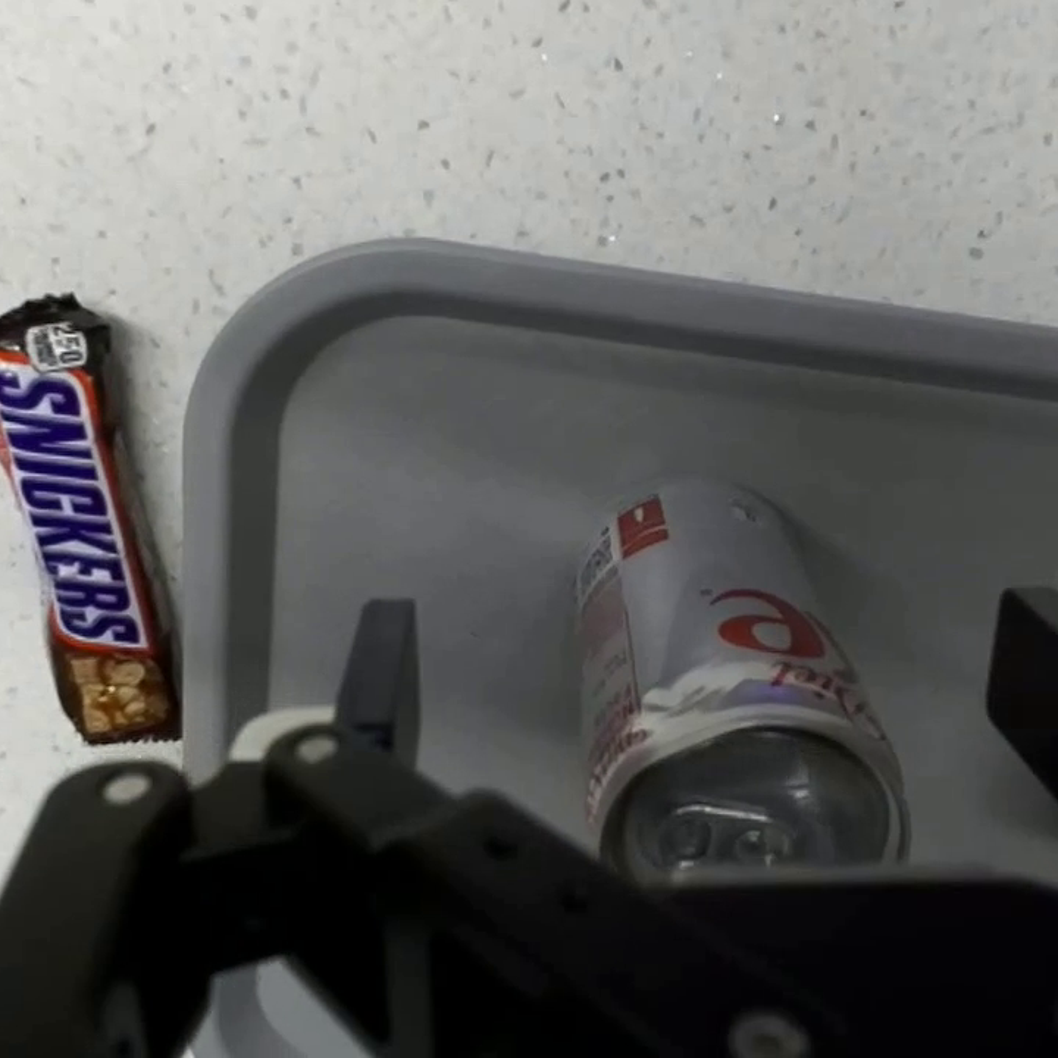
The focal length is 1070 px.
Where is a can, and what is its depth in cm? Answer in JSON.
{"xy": [738, 751], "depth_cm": 17.9}
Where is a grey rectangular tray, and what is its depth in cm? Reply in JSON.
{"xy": [451, 387], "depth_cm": 26.5}
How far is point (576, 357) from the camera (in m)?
0.260
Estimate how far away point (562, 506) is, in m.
0.277
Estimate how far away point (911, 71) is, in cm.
23.2
